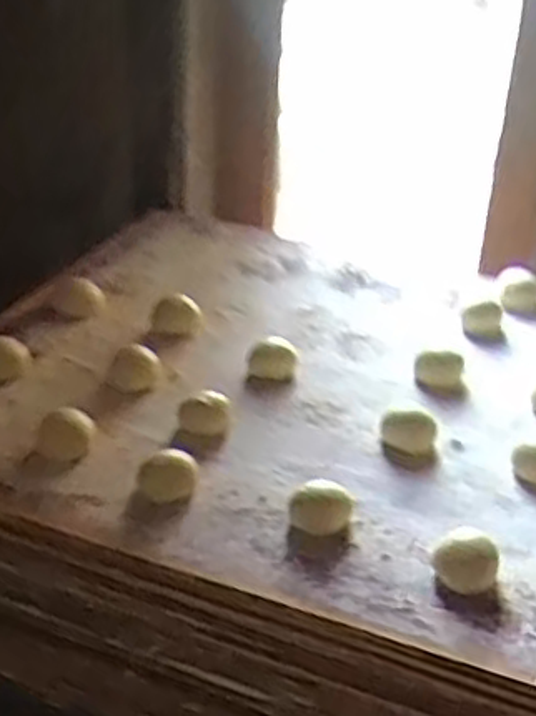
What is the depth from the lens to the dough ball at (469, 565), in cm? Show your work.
Opposite edges: (430, 561), (499, 561)
Actual size across the view ≈ 3.5 cm
Size in pixels = 499 − 430 = 69 px
Focal length ≈ 980 px
Depth = focal length × actual size ÷ size in pixels = 980 × 3.5 ÷ 69 = 49.7 cm
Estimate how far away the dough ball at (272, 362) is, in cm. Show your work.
Opposite edges: (247, 359), (298, 359)
Actual size across the view ≈ 3.5 cm
Size in pixels = 298 − 247 = 51 px
Depth = focal length × actual size ÷ size in pixels = 980 × 3.5 ÷ 51 = 67.3 cm
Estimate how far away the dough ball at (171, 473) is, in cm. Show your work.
Opposite edges: (136, 476), (198, 476)
Actual size across the view ≈ 3.5 cm
Size in pixels = 198 − 136 = 62 px
Depth = focal length × actual size ÷ size in pixels = 980 × 3.5 ÷ 62 = 55.3 cm
